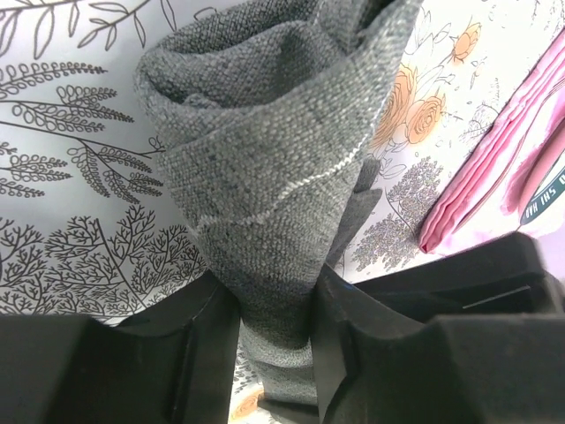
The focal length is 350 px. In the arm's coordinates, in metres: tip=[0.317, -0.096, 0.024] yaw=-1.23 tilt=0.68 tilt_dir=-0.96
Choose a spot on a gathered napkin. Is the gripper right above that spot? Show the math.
Gathered napkin: at (263, 96)
Going straight down, the gripper lands at: (258, 243)
Gap right in the image ≈ -0.013 m
Gap up in the image ≈ 0.078 m
Image right, in the arm's axes = (cos(yaw), sin(yaw)) = (cos(-1.23), sin(-1.23)) = (0.334, -0.942)
Image up, in the arm's axes = (-sin(yaw), cos(yaw)) = (0.942, 0.334)
Move = gap right × image right + gap up × image up = -0.013 × (0.334, -0.942) + 0.078 × (0.942, 0.334) = (0.069, 0.038) m
Goal = tip + move = (0.317, -0.096) + (0.069, 0.038) = (0.386, -0.058) m
Length of the move = √(0.069² + 0.038²) = 0.079 m
Lined up (within 0.02 m)? 0.079 ≥ 0.02, so no
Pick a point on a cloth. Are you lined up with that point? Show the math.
Cloth: at (507, 150)
Going straight down, the gripper lands at: (258, 243)
Gap right in the image ≈ 0.212 m
Gap up in the image ≈ -0.018 m, after correcting for the viewing angle (in raw pixels, the point is above the landing spot)
Image right, in the arm's axes = (cos(yaw), sin(yaw)) = (cos(-1.23), sin(-1.23)) = (0.334, -0.942)
Image up, in the arm's axes = (-sin(yaw), cos(yaw)) = (0.942, 0.334)
Move = gap right × image right + gap up × image up = 0.212 × (0.334, -0.942) + (-0.018) × (0.942, 0.334) = (0.054, -0.206) m
Goal = tip + move = (0.317, -0.096) + (0.054, -0.206) = (0.371, -0.302) m
Length of the move = √(0.054² + (-0.206)²) = 0.213 m
Lined up (within 0.02 m)? 0.213 ≥ 0.02, so no
